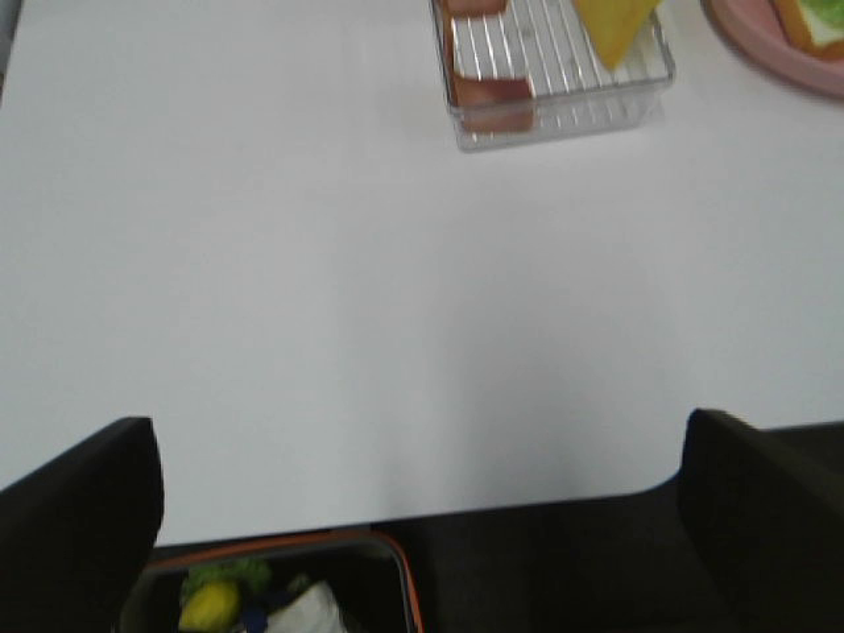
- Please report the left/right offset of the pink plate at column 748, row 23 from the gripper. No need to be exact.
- Right by 213mm.
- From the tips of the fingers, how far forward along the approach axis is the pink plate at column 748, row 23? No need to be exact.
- 343mm.
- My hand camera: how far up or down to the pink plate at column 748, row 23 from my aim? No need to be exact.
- Up by 81mm.
